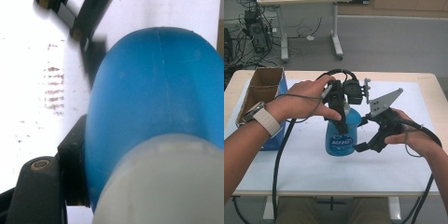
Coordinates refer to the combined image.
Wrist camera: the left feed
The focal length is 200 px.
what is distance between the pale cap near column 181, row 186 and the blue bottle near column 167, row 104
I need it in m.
approx 0.032 m
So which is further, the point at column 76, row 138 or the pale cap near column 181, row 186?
It would be the point at column 76, row 138.
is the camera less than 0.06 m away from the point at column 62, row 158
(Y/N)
N.
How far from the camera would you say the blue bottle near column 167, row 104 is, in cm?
Depth: 7.5 cm.
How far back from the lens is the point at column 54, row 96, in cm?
Estimated at 31.8 cm.
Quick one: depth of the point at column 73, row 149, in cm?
Estimated at 8.7 cm.
